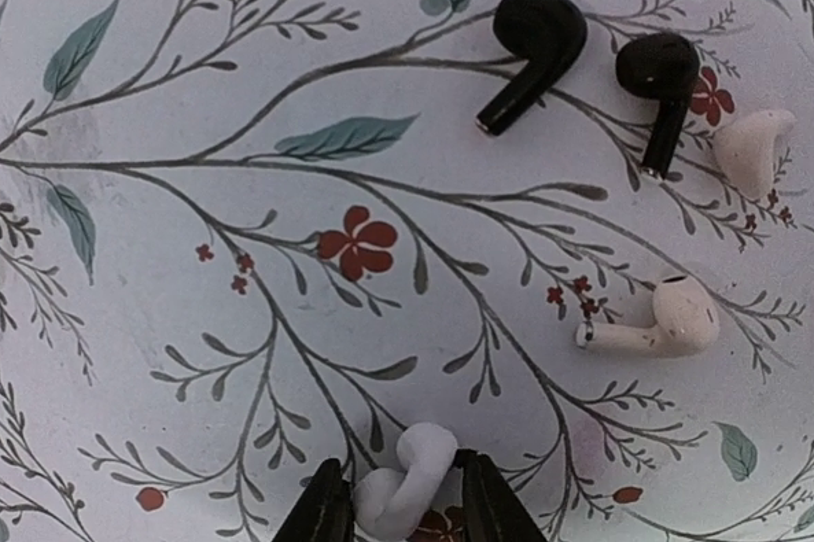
[request] For this image, determine the depth of the white earbud @ (405, 476).
Options: 148 mm | 61 mm | 230 mm | 95 mm
[reply] 95 mm
